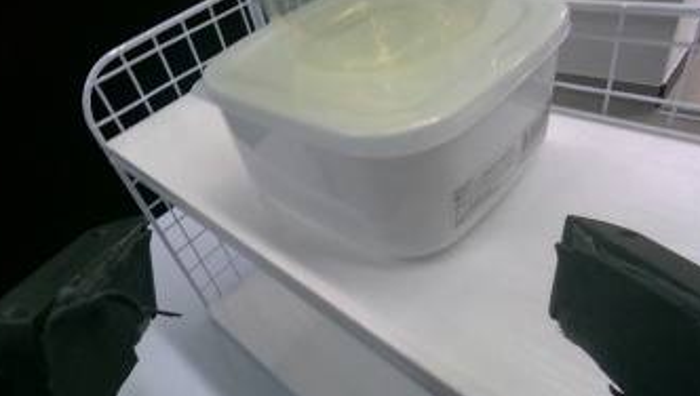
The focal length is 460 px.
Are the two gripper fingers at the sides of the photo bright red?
No, the gripper fingers are dark.
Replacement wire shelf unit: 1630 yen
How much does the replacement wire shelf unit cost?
1630 yen
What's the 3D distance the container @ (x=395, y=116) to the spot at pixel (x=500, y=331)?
76 millimetres
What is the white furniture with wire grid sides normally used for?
It is used for holding and storing items.
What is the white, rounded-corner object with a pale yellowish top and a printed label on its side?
A lidded plastic container
